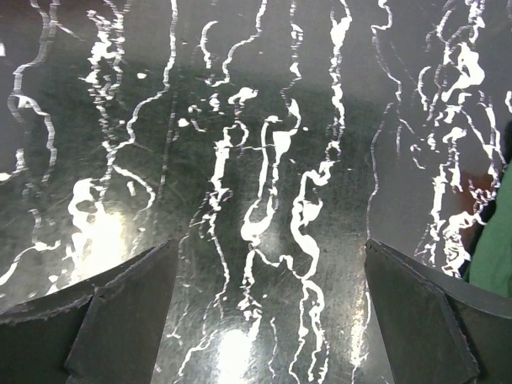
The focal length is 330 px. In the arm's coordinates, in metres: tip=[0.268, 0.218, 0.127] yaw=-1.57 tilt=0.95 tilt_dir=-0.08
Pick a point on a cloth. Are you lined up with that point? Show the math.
Cloth: at (504, 263)
Going straight down, the gripper lands at: (256, 241)
Gap right in the image ≈ 0.216 m
Gap up in the image ≈ -0.022 m
Image right, in the arm's axes = (cos(yaw), sin(yaw)) = (cos(-1.57), sin(-1.57)) = (0.001, -1.000)
Image up, in the arm's axes = (-sin(yaw), cos(yaw)) = (1.000, 0.001)
Move = gap right · image right + gap up · image up = 0.216 · (0.001, -1.000) + (-0.022) · (1.000, 0.001) = (-0.022, -0.216) m
New position = tip + move = (0.268, 0.218) + (-0.022, -0.216) = (0.246, 0.002) m
Distance to move = √((-0.022)² + (-0.216)²) = 0.217 m
Lined up (within 0.02 m)? 0.217 ≥ 0.02, so no
